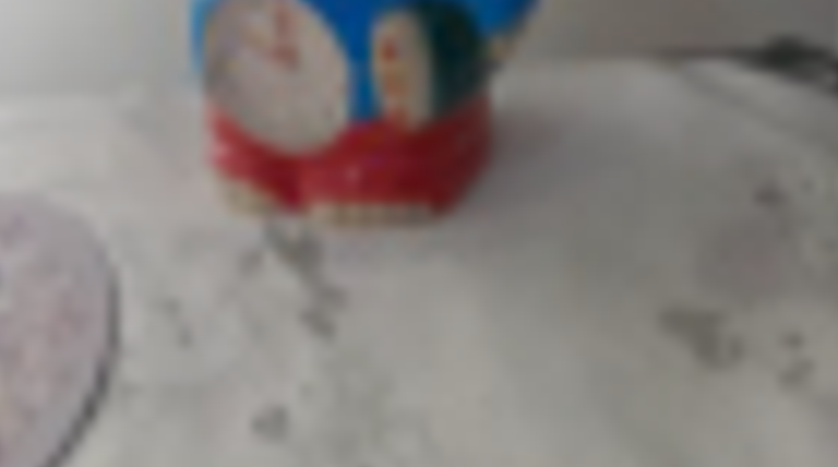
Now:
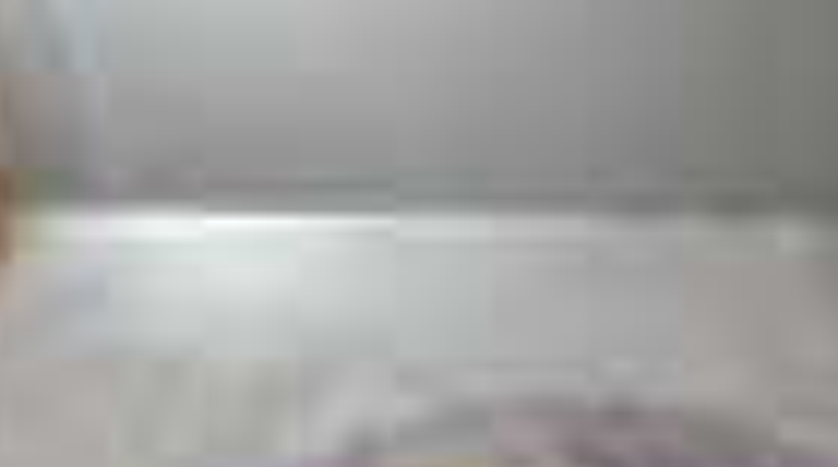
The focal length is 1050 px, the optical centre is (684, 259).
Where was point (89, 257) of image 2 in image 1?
out of view
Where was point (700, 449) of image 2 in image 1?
[0, 214]
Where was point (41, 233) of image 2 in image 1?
out of view
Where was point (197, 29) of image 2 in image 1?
out of view
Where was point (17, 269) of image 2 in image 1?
out of view
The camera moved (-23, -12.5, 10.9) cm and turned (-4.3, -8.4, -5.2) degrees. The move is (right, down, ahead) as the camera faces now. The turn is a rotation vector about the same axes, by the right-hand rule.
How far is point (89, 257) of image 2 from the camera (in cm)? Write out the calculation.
In image 1: out of view, so can't triangulate
Estimated depth ≈ 34.0 cm
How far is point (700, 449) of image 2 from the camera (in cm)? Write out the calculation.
In image 1: (0, 214)
Lens distortion: too large to triangulate
Estimated depth ≈ 29.8 cm
